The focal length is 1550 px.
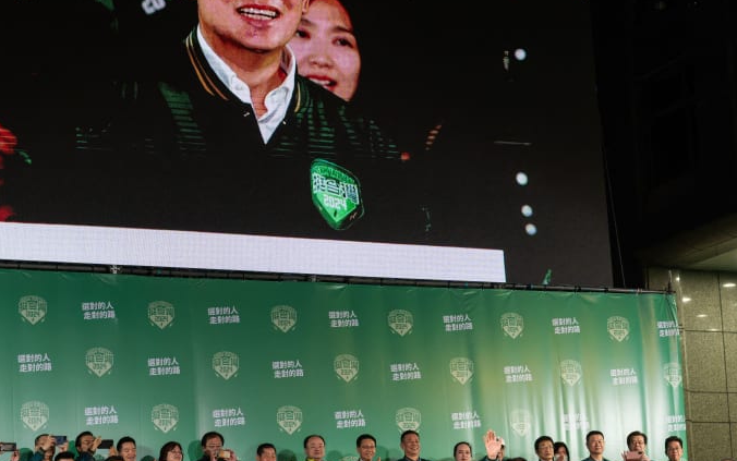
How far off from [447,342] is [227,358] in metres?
2.40

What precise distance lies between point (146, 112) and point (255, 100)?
1.20 metres

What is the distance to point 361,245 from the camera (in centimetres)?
1632

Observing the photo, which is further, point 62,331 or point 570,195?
point 570,195

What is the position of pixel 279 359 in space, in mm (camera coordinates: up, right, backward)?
(-1273, -879, -15354)

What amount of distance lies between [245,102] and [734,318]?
32.1 feet

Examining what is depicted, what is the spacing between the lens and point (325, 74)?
16624 mm

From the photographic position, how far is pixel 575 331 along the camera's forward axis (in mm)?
16611

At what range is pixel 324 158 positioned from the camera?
53.7 ft

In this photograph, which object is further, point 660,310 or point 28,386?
point 660,310

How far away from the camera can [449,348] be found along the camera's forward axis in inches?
635

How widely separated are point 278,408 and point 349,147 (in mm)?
3021

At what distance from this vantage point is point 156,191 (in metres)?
15.6

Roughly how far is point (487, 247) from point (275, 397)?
3.14m

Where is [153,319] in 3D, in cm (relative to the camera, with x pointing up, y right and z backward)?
(-86, -207, -1491)

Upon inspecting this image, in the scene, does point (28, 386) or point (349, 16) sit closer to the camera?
point (28, 386)

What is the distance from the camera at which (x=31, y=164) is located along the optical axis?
594 inches

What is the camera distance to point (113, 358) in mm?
14636

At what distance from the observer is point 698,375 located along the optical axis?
22228mm

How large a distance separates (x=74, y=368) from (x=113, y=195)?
188 cm

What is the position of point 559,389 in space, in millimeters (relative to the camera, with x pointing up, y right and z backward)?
(-1680, 2020, -16328)
